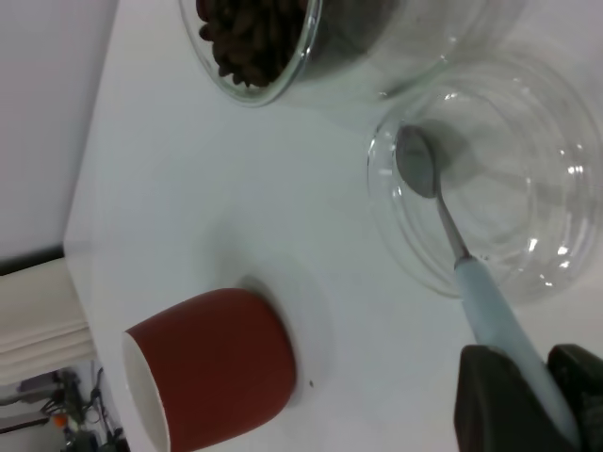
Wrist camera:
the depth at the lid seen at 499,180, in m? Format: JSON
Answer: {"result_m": 0.198}
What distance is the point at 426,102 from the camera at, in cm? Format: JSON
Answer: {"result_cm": 21.6}
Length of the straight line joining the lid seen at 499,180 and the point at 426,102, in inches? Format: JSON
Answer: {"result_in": 1.6}
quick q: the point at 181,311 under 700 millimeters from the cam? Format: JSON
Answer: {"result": true}
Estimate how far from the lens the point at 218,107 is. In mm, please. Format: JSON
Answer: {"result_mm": 363}
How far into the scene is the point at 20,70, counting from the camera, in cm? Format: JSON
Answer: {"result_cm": 51.6}
